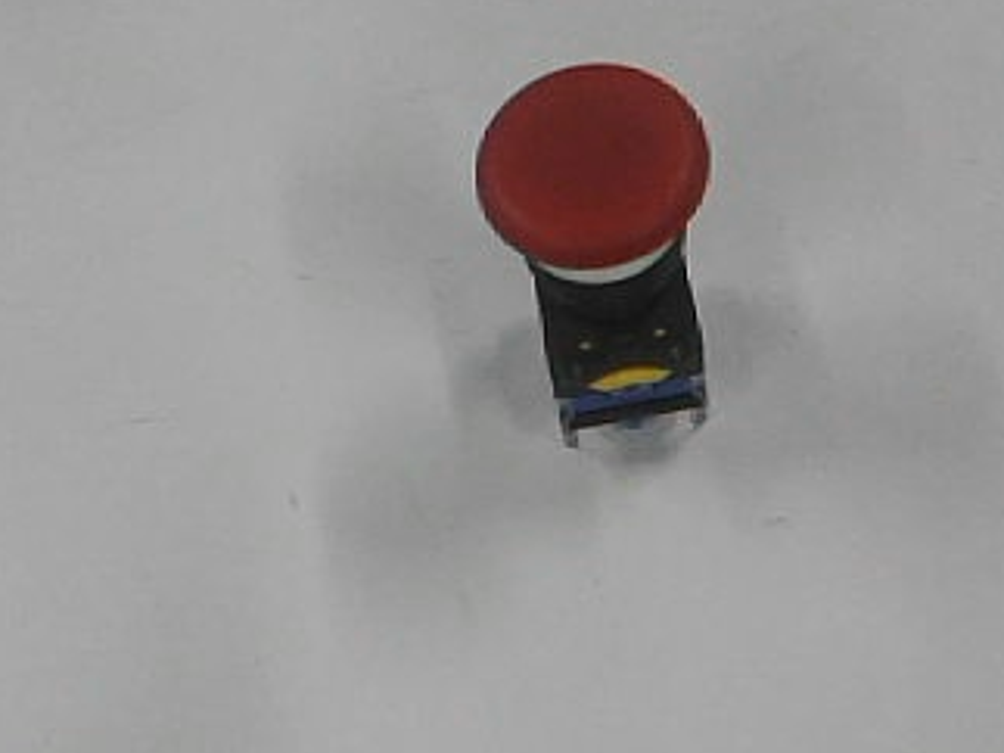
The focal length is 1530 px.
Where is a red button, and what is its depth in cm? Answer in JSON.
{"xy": [592, 157], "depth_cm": 25.1}
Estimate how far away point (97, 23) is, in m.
0.36
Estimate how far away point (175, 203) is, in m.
0.34
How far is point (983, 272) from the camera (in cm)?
32.1
